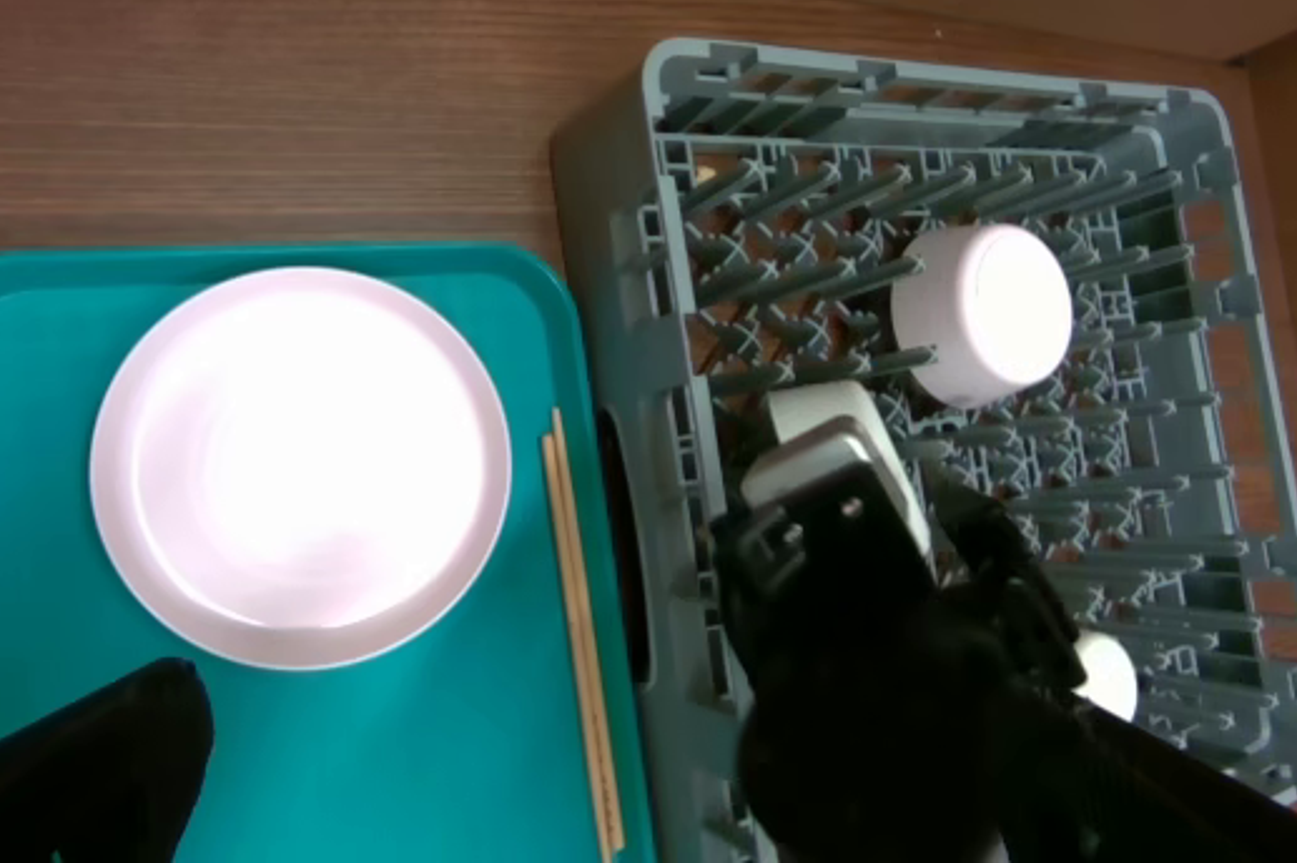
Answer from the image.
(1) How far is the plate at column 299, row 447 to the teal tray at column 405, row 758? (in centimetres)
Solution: approximately 16.1 cm
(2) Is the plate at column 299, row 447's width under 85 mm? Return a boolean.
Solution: false
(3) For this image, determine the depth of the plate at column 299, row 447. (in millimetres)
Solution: approximately 392 mm
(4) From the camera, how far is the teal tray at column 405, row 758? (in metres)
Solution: approximately 0.399 m
